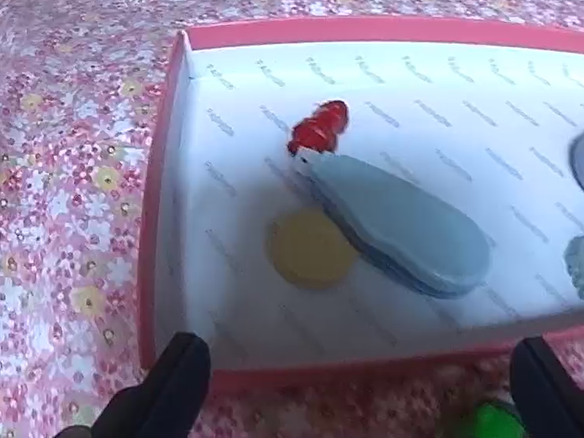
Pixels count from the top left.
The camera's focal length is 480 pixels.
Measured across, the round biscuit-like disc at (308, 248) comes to 2.8 cm.
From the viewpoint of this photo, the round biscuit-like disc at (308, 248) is 18.1 cm away.
